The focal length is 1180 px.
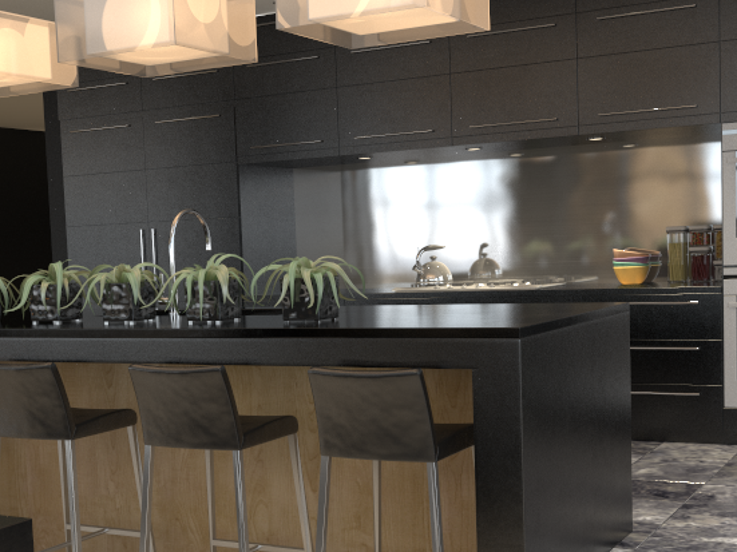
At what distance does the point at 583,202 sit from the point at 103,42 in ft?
11.9

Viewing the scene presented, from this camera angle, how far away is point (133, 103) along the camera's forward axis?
25.3 feet

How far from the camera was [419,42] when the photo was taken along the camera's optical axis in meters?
6.78

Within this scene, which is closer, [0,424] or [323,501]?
[323,501]

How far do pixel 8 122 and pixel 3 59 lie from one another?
25.7 ft

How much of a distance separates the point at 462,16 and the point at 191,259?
3.92 metres

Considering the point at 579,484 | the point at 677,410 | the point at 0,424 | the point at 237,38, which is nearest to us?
the point at 579,484

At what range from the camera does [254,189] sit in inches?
297

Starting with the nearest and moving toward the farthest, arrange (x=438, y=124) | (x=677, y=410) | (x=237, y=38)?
(x=237, y=38)
(x=677, y=410)
(x=438, y=124)

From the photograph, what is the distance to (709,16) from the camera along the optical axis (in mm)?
6102

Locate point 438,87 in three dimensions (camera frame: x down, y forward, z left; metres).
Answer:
(-1.05, 6.76, -0.38)

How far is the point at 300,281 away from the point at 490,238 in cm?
363

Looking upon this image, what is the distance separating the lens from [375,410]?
135 inches

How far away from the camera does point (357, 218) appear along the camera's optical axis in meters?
7.79

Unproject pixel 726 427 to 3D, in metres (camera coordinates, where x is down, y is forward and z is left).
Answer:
(0.78, 6.13, -1.82)

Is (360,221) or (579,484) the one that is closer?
(579,484)

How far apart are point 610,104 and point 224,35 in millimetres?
2607

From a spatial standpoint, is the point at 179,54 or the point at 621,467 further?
the point at 179,54

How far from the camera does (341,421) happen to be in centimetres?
350

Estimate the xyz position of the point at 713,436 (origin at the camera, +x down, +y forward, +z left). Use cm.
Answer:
(83, 617, -177)

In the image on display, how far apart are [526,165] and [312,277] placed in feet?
11.9

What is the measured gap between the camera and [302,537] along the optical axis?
4060mm

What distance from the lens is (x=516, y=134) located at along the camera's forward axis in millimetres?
6563
